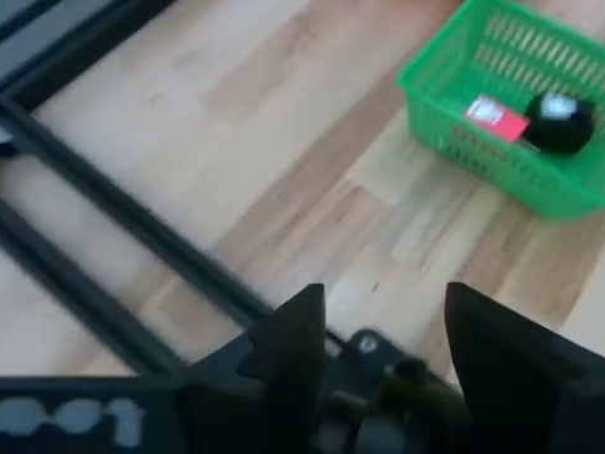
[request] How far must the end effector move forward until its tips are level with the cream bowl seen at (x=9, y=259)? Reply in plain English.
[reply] I can't see the cream bowl here.
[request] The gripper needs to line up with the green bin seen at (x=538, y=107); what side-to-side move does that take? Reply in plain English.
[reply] I'd say 11.7 centimeters right.
